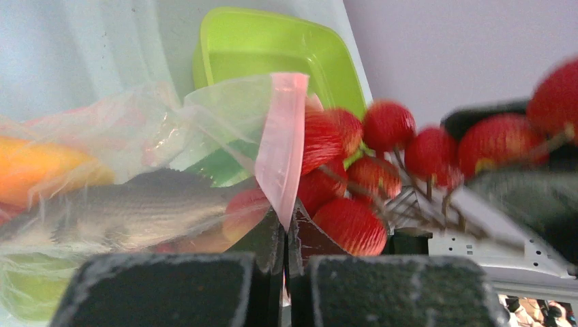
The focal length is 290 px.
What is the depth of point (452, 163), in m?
0.157
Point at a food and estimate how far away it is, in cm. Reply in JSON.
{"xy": [345, 219], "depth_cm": 14.1}
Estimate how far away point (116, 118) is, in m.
0.342
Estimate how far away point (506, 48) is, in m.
0.652
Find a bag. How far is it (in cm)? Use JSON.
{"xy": [135, 152], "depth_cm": 32.5}
